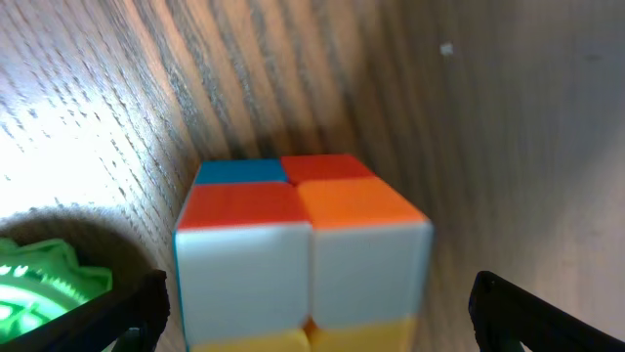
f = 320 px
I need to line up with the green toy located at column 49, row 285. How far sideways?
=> 2.7 inches left
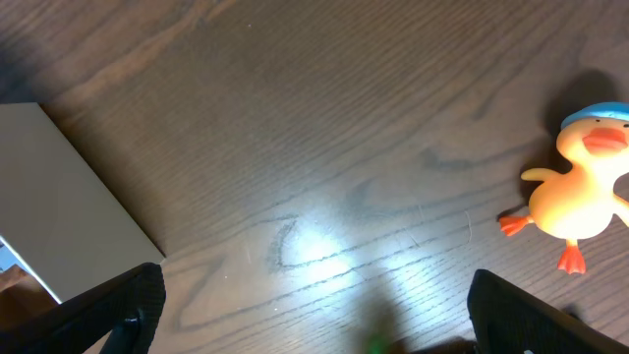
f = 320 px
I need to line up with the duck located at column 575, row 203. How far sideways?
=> 7.5 inches right
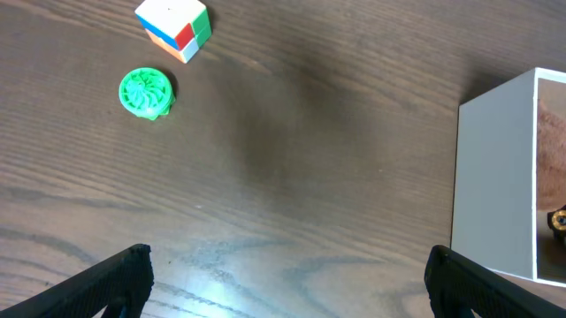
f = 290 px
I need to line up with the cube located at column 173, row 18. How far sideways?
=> 4.3 inches left
